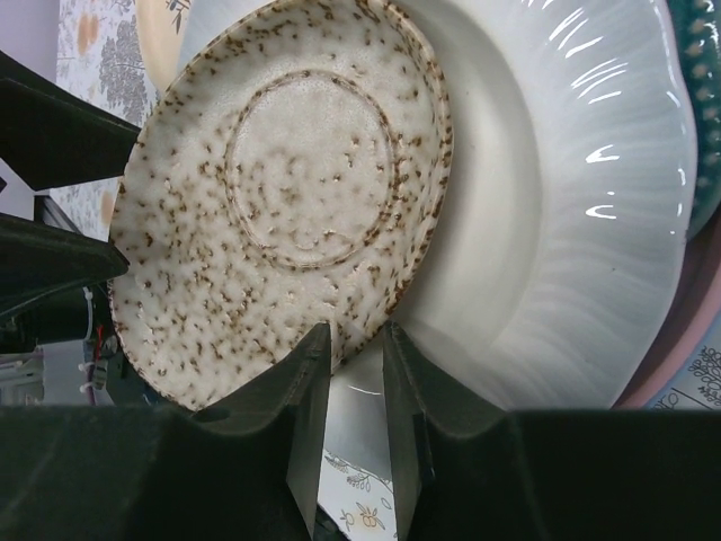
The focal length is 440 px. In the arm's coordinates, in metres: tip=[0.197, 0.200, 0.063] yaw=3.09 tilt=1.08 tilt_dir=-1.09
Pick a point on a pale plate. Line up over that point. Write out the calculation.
Pale plate: pixel (284, 183)
Where the gripper would land: (356, 332)
Offset right in the image ≈ -0.023 m
Offset up in the image ≈ 0.051 m
Image right, in the arm's axes = (cos(yaw), sin(yaw)) = (cos(3.09), sin(3.09)) = (-0.999, 0.052)
Image up, in the arm's axes = (-sin(yaw), cos(yaw)) = (-0.052, -0.999)
Move = offset right × image right + offset up × image up = -0.023 × (-0.999, 0.052) + 0.051 × (-0.052, -0.999) = (0.020, -0.052) m
New position = tip + move = (0.197, 0.200) + (0.020, -0.052) = (0.217, 0.148) m
Length of the move = √(0.020² + (-0.052)²) = 0.056 m
Lined up to begin with (within 0.02 m)? 0.056 ≥ 0.02, so no
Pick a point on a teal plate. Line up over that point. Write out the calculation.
Teal plate: pixel (694, 55)
Where the gripper would land: (356, 332)
Offset right in the image ≈ 0.092 m
Offset up in the image ≈ 0.062 m
Image right, in the arm's axes = (cos(yaw), sin(yaw)) = (cos(3.09), sin(3.09)) = (-0.999, 0.052)
Image up, in the arm's axes = (-sin(yaw), cos(yaw)) = (-0.052, -0.999)
Move = offset right × image right + offset up × image up = 0.092 × (-0.999, 0.052) + 0.062 × (-0.052, -0.999) = (-0.095, -0.057) m
New position = tip + move = (0.197, 0.200) + (-0.095, -0.057) = (0.102, 0.143) m
Length of the move = √((-0.095)² + (-0.057)²) = 0.111 m
Lined up to begin with (within 0.02 m)? 0.111 ≥ 0.02, so no
